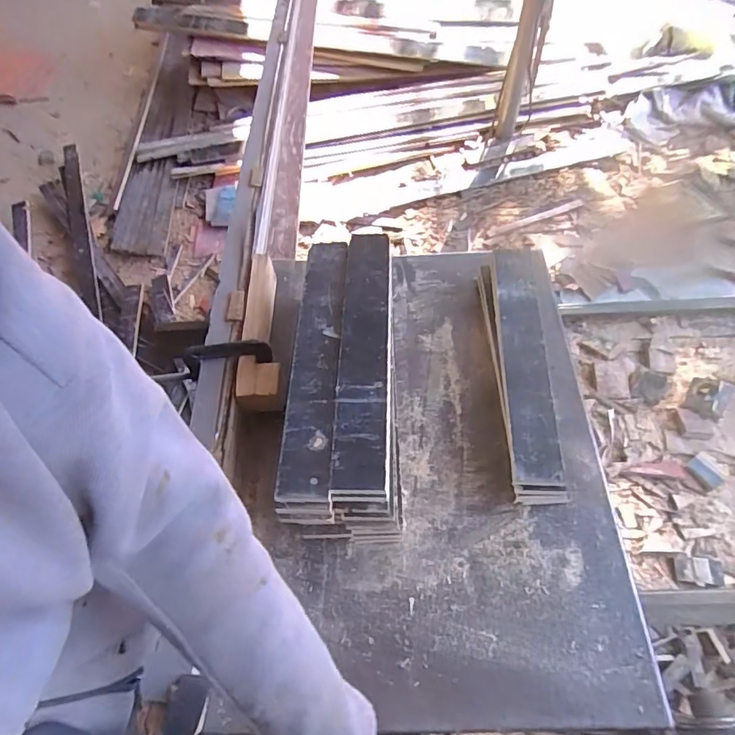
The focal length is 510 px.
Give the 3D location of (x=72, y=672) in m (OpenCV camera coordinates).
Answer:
(-0.225, 0.233, 0.389)

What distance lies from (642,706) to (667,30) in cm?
265.9

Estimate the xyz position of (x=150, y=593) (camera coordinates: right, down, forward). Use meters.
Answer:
(-0.145, 0.151, 0.340)

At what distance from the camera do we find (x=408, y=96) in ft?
7.574

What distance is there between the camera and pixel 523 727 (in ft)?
1.811

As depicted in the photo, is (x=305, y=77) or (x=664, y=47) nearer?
(x=305, y=77)

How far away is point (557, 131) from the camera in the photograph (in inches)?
84.86

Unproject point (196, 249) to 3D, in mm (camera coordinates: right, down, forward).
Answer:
(-699, -483, 2083)

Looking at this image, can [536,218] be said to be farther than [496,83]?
No

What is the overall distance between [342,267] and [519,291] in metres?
0.279

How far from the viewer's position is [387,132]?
2.255 meters

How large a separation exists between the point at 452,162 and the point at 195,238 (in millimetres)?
1139

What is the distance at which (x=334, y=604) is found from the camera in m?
0.632

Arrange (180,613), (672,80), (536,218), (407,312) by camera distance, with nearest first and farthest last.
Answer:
1. (180,613)
2. (407,312)
3. (536,218)
4. (672,80)

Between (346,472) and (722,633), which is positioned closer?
(346,472)

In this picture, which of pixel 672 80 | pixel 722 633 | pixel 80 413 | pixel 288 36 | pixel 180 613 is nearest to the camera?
pixel 80 413

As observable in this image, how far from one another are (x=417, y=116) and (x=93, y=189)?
5.156 ft

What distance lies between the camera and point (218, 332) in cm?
81.8

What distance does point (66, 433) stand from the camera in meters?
0.250

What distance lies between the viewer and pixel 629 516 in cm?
72.9

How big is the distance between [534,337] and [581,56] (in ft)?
6.739

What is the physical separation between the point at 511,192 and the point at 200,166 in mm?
1402

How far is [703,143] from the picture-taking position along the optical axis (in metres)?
2.147
